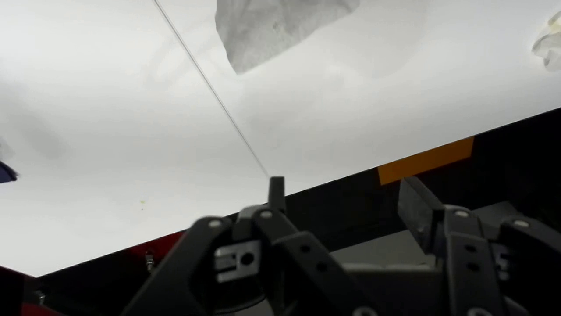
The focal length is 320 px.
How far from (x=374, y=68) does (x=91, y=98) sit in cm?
49.8

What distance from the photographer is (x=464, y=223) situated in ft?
0.385

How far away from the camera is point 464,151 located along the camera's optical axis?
6.765 feet

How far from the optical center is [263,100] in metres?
0.605

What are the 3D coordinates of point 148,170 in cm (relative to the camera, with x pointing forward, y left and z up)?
(69.1, 28.7, -2.4)

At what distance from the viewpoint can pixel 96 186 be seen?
0.703 metres

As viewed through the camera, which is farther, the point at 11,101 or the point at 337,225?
the point at 337,225

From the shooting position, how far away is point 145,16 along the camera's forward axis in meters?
0.460

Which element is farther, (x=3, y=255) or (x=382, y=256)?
(x=382, y=256)

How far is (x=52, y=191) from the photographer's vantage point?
688 millimetres

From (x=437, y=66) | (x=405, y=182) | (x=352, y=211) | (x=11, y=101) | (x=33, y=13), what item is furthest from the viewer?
(x=352, y=211)

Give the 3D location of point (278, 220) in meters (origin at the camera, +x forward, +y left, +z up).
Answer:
(0.120, 0.001, -0.023)

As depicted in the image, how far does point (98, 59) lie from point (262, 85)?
0.261 meters

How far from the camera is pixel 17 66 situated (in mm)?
483

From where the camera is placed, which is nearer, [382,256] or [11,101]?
[11,101]

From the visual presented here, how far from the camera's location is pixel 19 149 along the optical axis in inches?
23.48

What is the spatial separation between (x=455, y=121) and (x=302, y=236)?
75.2cm

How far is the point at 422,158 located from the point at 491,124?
1.350 metres

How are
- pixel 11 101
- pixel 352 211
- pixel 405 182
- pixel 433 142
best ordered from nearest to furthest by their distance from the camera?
pixel 405 182, pixel 11 101, pixel 433 142, pixel 352 211

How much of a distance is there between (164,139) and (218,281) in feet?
1.864

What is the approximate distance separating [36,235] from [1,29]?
0.551 metres

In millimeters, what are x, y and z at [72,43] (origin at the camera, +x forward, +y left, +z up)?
(471, 308, 170)

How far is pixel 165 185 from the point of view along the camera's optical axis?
738 mm
